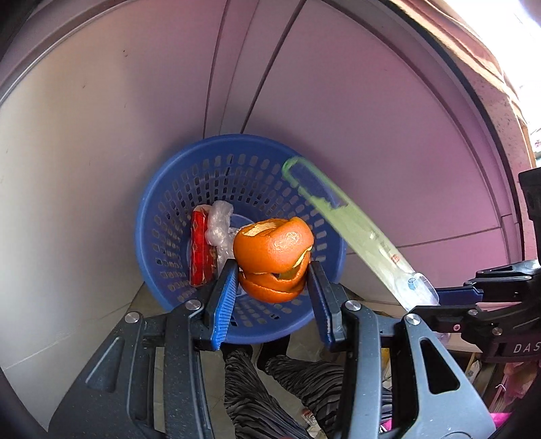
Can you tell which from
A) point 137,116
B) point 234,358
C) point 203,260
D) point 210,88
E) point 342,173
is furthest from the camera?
point 234,358

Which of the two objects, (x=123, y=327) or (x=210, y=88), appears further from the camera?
(x=210, y=88)

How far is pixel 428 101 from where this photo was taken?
0.450 ft

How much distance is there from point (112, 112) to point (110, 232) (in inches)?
6.39

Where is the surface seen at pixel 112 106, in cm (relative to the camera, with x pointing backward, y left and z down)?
(-10.3, 11.6, -7.9)

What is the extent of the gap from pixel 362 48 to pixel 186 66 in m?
0.168

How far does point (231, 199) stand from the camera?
1.239ft

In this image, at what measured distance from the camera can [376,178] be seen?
26.8 cm

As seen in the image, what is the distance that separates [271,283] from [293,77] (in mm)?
224

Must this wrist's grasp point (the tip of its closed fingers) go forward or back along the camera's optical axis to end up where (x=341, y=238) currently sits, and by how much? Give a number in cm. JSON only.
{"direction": "forward", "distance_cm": 12.8}

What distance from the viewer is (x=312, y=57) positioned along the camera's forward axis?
6.80 inches

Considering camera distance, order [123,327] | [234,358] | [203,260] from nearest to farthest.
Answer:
[123,327]
[203,260]
[234,358]

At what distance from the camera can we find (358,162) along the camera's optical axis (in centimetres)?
26.4

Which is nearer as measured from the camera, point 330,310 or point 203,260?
point 330,310

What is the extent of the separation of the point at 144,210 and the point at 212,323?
0.575 feet

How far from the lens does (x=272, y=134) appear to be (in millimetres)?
313

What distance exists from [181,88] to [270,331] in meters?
0.274

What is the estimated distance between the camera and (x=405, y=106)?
0.525 feet

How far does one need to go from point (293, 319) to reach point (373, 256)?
0.129m

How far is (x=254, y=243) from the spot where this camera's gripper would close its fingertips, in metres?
0.027

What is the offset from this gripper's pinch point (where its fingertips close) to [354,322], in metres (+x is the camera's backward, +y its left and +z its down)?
(0.060, -0.033, 0.008)

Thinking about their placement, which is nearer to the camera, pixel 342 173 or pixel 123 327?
pixel 123 327

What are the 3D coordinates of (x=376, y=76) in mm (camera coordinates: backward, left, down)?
(-154, -104, -137)

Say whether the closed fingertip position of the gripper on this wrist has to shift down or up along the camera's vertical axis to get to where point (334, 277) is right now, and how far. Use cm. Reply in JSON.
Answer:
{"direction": "down", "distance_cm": 4.5}

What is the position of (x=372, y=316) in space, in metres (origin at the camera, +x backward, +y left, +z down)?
(-0.070, -0.041, 0.042)

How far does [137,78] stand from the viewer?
107mm

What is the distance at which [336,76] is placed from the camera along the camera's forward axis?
179mm
